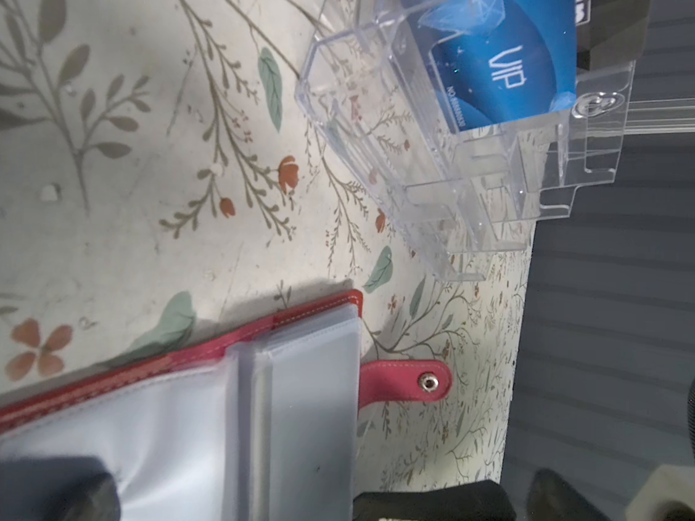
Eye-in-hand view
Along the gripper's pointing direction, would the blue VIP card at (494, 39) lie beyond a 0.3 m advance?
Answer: No.
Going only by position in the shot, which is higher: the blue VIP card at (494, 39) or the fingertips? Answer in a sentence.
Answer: The blue VIP card at (494, 39) is higher in the shot.
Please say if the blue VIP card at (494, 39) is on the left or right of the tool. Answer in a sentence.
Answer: Compared with the jaws, the blue VIP card at (494, 39) is off to the right.
